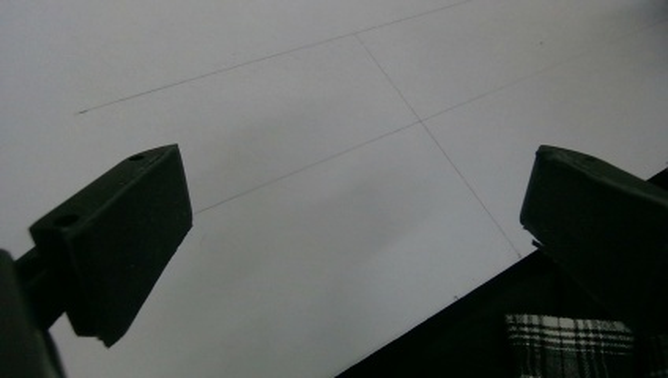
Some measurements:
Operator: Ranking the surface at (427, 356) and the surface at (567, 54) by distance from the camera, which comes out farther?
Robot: surface at (567, 54)
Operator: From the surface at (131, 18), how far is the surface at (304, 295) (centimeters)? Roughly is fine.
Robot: 24
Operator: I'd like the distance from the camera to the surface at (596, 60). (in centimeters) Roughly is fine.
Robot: 29
